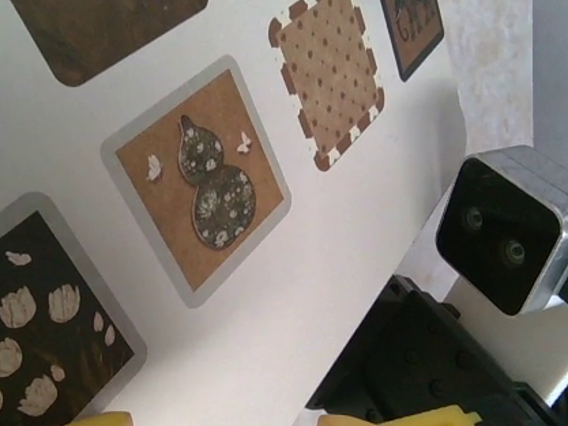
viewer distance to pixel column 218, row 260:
11.3 centimetres
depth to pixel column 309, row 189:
13.6 centimetres
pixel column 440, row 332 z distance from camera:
19.4 centimetres
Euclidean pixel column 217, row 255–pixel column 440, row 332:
11.2 centimetres
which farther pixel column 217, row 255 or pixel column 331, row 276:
Pixel column 331, row 276
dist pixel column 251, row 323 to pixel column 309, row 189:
3.7 centimetres
